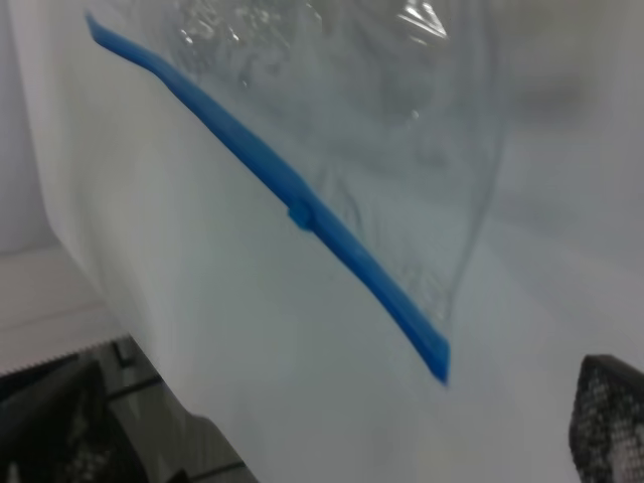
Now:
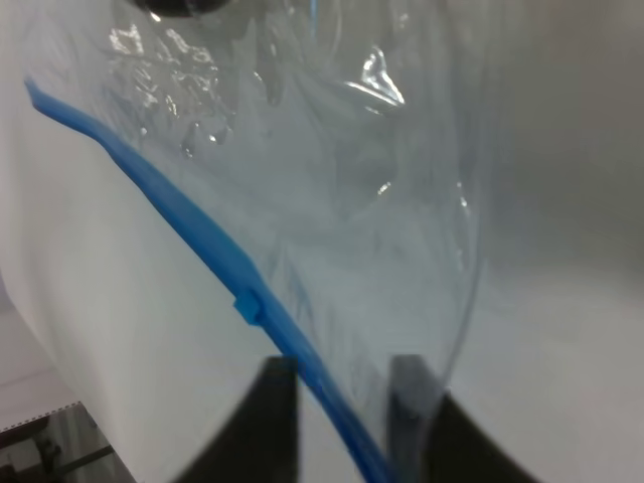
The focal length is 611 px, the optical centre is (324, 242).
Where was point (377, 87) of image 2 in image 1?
[422, 19]
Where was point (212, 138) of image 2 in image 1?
[269, 69]
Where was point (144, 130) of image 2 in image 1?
[203, 63]
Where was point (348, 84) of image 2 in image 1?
[397, 15]
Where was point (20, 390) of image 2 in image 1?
[55, 328]
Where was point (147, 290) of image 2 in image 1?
[196, 215]
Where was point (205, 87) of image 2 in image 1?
[265, 19]
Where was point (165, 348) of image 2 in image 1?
[212, 269]
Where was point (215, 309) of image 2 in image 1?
[262, 229]
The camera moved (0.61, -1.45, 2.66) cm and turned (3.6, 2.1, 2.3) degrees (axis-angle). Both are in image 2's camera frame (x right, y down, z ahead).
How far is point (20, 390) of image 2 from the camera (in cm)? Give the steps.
In image 1: (55, 328)
Lens distortion: small
Corrected for the turn = (55, 328) rotated by (-3.6, -2.1, -2.3) degrees = (29, 381)
Parallax in x = 29 − 20 = 9 px, too small to triangulate
Depth by eye ≈ 140.0 cm
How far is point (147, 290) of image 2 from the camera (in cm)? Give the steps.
In image 1: (196, 215)
Lens distortion: small
Corrected for the turn = (196, 215) rotated by (-3.6, -2.1, -2.3) degrees = (172, 259)
Parallax in y = 259 − 290 = -31 px
Pixels from centre = 259 − 242 = 17 px
Depth = (focal length × move down − pixels from centre × move ahead) / parallax = (611 × (-1.45) − 17 × 2.66) / (-31) = (-885.95 − 45.22) / (-31) = -931.17 / (-31) = 30.0 cm
